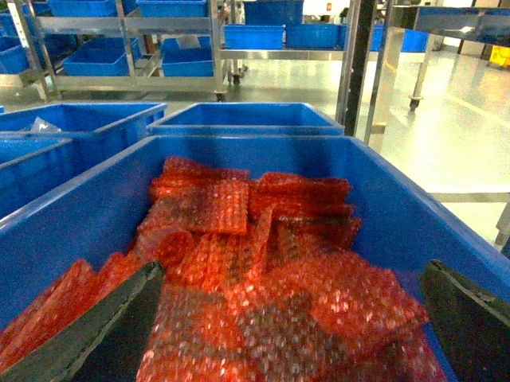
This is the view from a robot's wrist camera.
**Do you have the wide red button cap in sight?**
No.

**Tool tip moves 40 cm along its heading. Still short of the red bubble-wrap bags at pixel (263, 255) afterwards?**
No.

